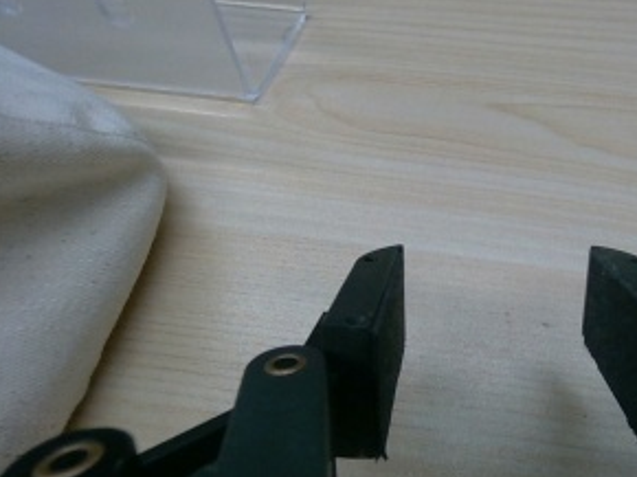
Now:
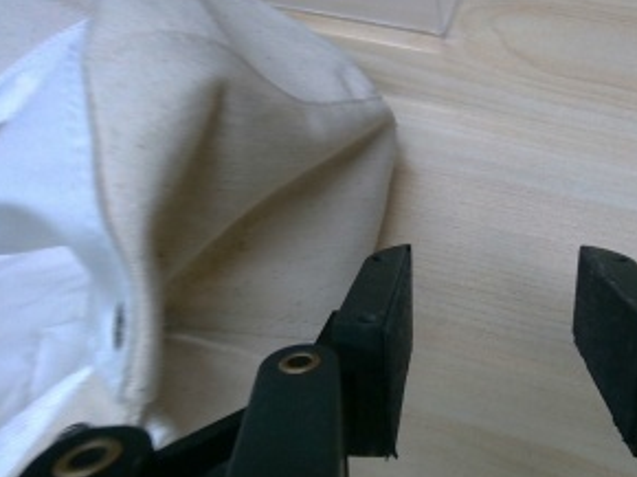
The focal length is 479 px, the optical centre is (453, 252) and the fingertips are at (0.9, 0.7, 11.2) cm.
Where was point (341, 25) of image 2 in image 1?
[141, 97]
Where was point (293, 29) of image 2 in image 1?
[40, 73]
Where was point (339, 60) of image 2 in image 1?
[89, 100]
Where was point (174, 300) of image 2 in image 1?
out of view
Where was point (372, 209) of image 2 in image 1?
[113, 267]
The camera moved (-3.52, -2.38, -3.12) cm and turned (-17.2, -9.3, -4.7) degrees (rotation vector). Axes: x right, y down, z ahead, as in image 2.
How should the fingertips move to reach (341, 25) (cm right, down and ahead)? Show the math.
Same point in image 1: (141, 97)
Lens distortion: small
Without the rotation = (141, 97) rotated by (17.2, 9.3, 4.7) degrees = (223, -86)
Parallax in x = 223 − 341 = -118 px
Pixels from centre = 223 − 453 = -230 px
Depth = (focal length × move right − pixels from centre × move ahead) ÷ parallax = (479 × (-3.52) − (-230) × (-3.12)) ÷ (-118) = (-1686.08 − 717.6) ÷ (-118) = -2403.68 ÷ (-118) = 20.4 cm
Right of the camera = (x − centre x) × depth ÷ focal length = (341 − 453) × 20.4 ÷ 479 = -4.8 cm
Down from the camera = (y − centre y) × depth ÷ focal length = (25 − 252) × 20.4 ÷ 479 = -9.7 cm
From the fingertips = (right, down, depth) − fingertips = (-4.8, -9.7, 20.4) − (0.9, 0.7, 11.2) = (-5.7, -10.4, 9.2) cm
Between the fingers? no
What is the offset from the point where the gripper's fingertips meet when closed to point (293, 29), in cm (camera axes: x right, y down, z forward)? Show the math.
Same point in image 1: (40, 73)
Lens distortion: small
Without the rotation = (40, 73) rotated by (17.2, 9.3, 4.7) degrees = (125, -115)
Parallax in x = 125 − 293 = -168 px
Pixels from centre = 125 − 453 = -328 px
Depth = (focal length × move right − pixels from centre × move ahead) ÷ parallax = (479 × (-3.52) − (-328) × (-3.12)) ÷ (-168) = (-1686.08 − 1023.36) ÷ (-168) = -2709.44 ÷ (-168) = 16.1 cm
Right of the camera = (x − centre x) × depth ÷ focal length = (293 − 453) × 16.1 ÷ 479 = -5.4 cm
Down from the camera = (y − centre y) × depth ÷ focal length = (29 − 252) × 16.1 ÷ 479 = -7.5 cm
From the fingertips = (right, down, depth) − fingertips = (-5.4, -7.5, 16.1) − (0.9, 0.7, 11.2) = (-6.3, -8.2, 4.9) cm
Between the fingers? no
